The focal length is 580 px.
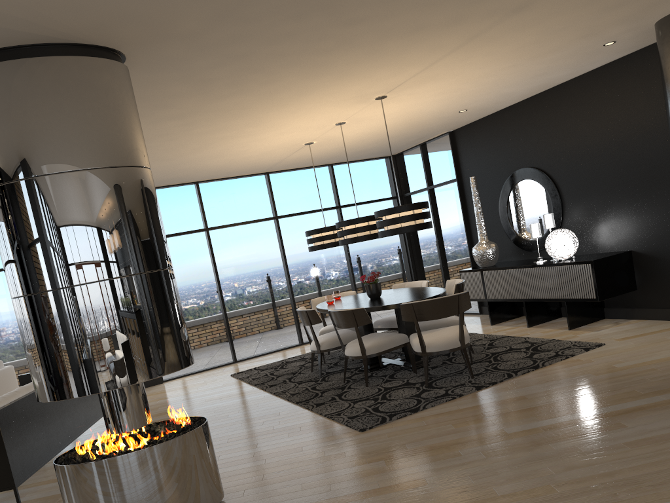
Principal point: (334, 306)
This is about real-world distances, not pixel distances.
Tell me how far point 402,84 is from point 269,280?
4.35m

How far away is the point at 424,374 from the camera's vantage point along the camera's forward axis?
17.3 feet

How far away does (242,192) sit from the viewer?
28.7 feet

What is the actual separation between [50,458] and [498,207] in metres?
6.13

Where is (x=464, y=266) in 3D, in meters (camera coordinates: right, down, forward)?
(1.97, -0.61, 8.82)

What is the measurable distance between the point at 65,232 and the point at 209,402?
368 cm

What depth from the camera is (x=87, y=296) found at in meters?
3.09

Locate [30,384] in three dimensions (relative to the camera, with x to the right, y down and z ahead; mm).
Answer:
(-2533, 642, 4804)

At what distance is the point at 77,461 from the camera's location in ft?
10.6

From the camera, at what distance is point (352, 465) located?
3.79 meters

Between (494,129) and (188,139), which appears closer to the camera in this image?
(188,139)

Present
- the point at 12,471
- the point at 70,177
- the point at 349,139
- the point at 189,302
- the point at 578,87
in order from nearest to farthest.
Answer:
the point at 70,177
the point at 12,471
the point at 578,87
the point at 349,139
the point at 189,302

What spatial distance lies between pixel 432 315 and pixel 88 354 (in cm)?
300

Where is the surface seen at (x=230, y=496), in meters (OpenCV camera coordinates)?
(-0.67, 1.20, 3.68)

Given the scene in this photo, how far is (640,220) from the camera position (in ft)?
19.9

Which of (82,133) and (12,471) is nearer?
(82,133)

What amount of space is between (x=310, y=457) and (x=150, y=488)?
47.8 inches

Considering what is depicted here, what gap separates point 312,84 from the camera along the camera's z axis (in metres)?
4.66

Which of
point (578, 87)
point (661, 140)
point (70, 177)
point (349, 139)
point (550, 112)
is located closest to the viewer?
point (70, 177)

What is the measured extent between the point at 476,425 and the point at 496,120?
16.1 feet

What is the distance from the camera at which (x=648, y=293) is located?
617 centimetres

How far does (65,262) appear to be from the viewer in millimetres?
3057

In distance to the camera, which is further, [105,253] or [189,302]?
[189,302]
